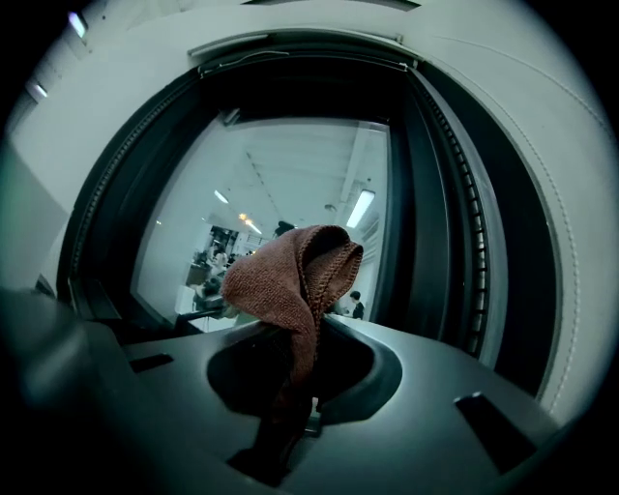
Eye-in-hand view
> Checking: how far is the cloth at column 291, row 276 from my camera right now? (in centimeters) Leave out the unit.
8.6
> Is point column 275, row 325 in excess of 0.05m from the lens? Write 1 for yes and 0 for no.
1
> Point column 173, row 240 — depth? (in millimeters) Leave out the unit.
437
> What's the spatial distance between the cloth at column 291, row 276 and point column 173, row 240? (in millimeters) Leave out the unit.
620
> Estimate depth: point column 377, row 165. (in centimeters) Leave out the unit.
164.0
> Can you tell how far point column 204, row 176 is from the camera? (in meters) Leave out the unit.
0.510
